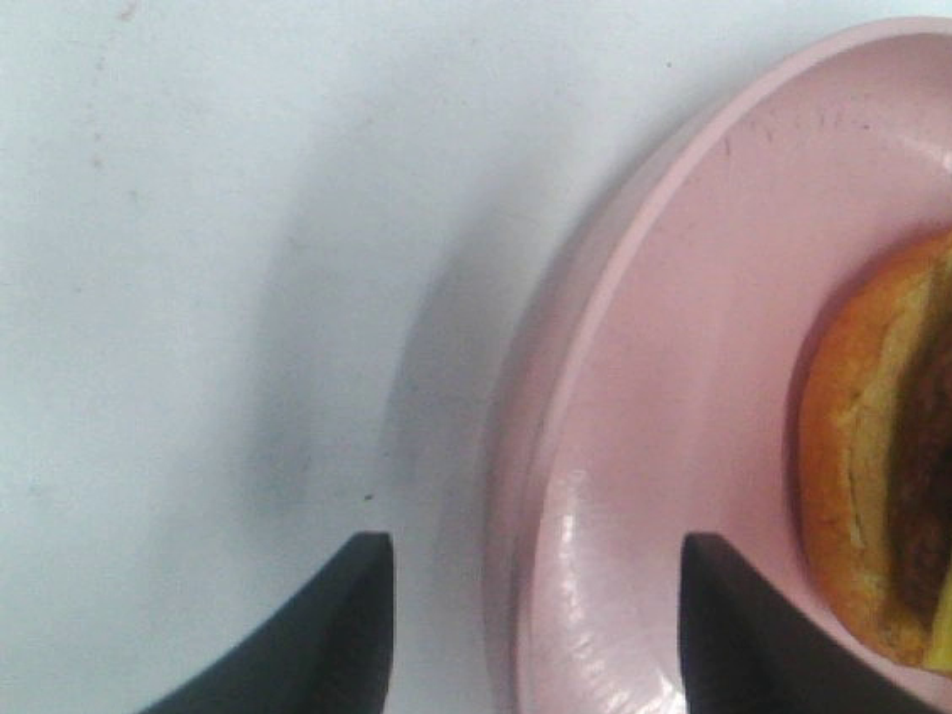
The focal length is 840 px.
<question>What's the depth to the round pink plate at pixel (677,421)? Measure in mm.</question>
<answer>It's roughly 181 mm from the lens.</answer>
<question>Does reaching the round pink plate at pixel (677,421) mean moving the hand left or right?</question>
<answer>From what I can see, right.</answer>
